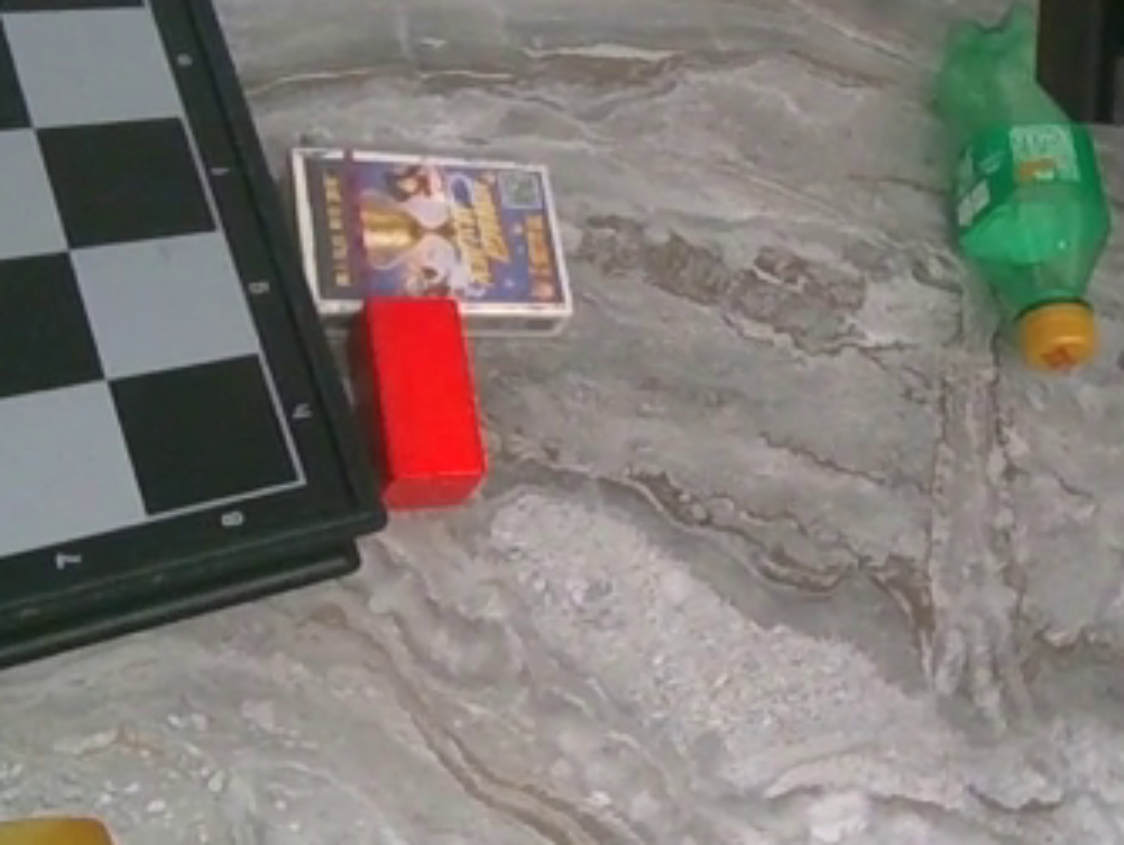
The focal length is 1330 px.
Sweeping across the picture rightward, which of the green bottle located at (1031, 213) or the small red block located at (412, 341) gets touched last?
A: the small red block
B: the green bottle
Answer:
B
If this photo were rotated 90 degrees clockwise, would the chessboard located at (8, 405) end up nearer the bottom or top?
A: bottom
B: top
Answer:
B
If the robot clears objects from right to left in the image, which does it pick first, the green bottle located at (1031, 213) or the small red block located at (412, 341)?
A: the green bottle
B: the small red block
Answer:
A
